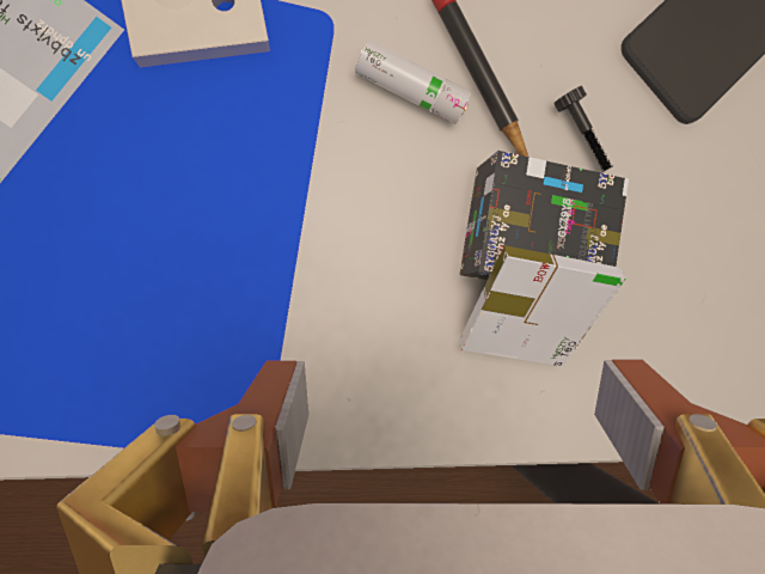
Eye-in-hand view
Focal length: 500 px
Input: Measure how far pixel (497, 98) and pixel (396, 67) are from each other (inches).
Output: 2.6
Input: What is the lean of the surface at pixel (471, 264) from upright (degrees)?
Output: 0
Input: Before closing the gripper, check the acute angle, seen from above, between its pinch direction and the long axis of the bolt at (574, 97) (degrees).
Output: 61
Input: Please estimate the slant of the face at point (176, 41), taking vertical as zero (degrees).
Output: 90
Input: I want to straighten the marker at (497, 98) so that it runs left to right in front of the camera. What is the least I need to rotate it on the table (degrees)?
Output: 61
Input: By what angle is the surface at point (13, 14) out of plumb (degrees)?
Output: 90
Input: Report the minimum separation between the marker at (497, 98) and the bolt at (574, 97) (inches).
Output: 1.1
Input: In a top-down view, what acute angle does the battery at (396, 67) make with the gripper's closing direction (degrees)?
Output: 25
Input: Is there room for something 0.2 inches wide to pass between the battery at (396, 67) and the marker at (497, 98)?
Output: Yes.
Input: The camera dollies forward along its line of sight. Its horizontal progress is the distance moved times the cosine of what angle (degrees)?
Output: 82
